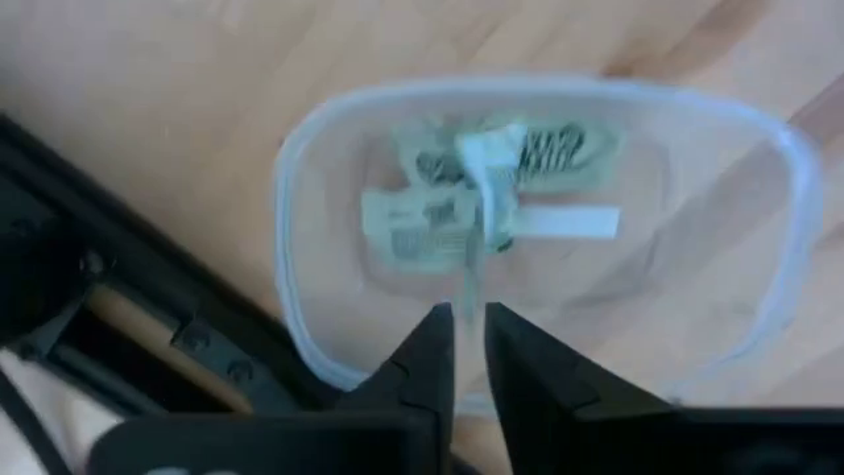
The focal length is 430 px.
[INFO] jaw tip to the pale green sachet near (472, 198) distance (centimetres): 4.9
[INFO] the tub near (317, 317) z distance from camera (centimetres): 18.2
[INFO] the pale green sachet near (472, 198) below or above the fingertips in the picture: above
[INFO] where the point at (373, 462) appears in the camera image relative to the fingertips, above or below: below
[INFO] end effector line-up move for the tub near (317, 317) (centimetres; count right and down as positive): (-5.7, +3.7)
